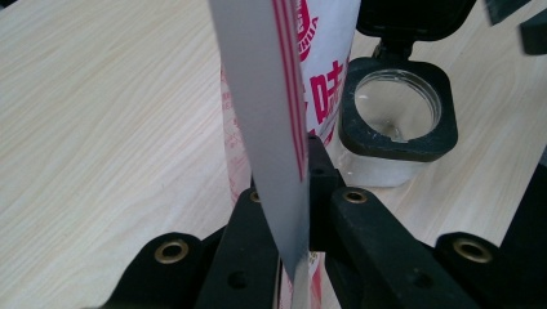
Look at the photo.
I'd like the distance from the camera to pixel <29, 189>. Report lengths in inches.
~10.2 inches
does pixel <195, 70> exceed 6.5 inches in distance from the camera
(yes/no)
Yes
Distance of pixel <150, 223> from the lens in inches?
~9.5 inches
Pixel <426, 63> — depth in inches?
~7.8 inches
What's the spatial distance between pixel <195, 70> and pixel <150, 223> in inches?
~6.6 inches
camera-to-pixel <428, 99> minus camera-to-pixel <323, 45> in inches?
~3.8 inches
